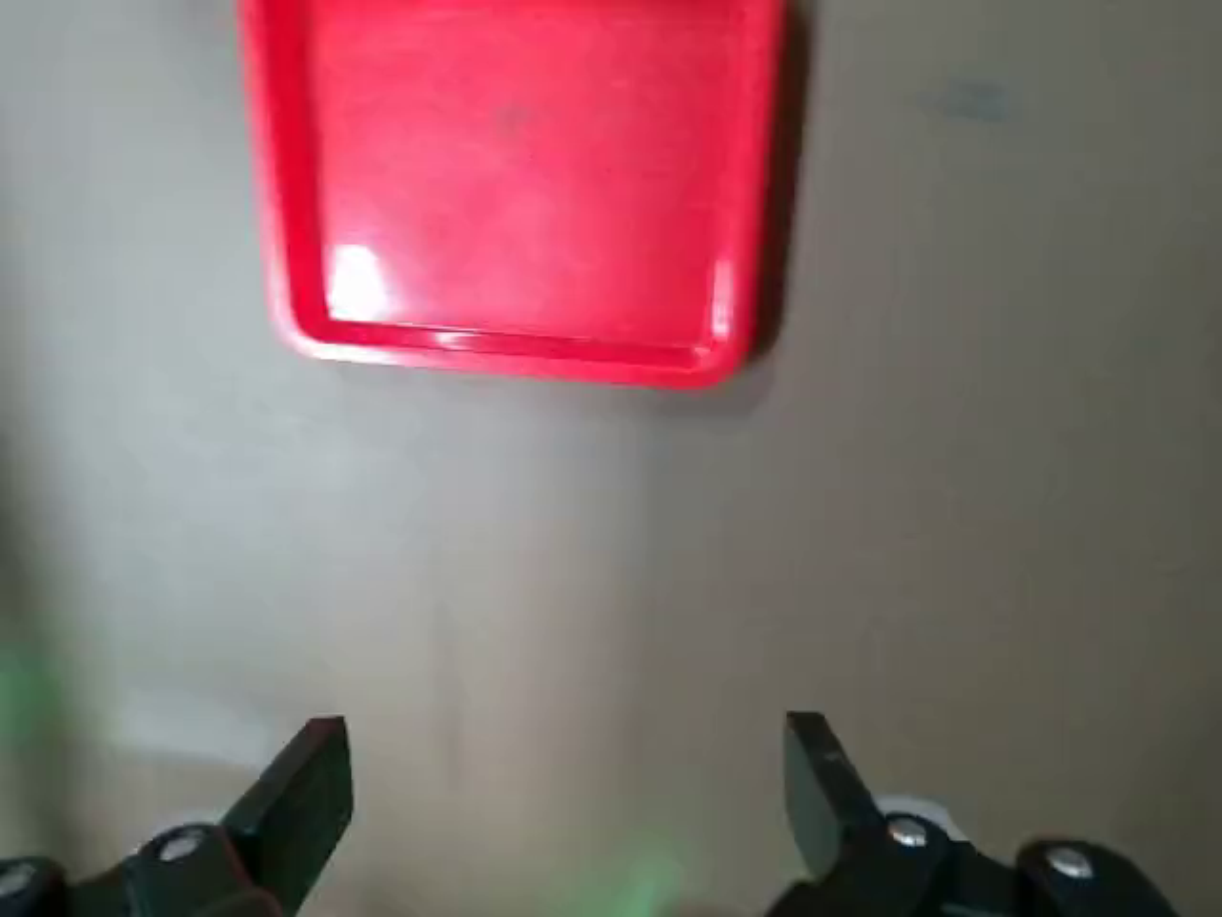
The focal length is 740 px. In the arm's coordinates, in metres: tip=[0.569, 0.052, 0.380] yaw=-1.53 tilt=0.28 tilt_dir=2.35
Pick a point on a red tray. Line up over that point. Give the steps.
Red tray: at (518, 172)
Where the gripper would land: (716, 382)
Error right in the image ≈ -0.134 m
Error up in the image ≈ 0.136 m
Image right, in the arm's axes = (cos(yaw), sin(yaw)) = (cos(-1.53), sin(-1.53)) = (0.041, -0.999)
Image up, in the arm's axes = (-sin(yaw), cos(yaw)) = (0.999, 0.041)
Move = error right × image right + error up × image up = -0.134 × (0.041, -0.999) + 0.136 × (0.999, 0.041) = (0.130, 0.139) m
Target = tip + move = (0.569, 0.052) + (0.130, 0.139) = (0.699, 0.191) m
Length of the move = √(0.130² + 0.139²) = 0.190 m
Lined up to begin with (within 0.02 m)? 0.190 ≥ 0.02, so no
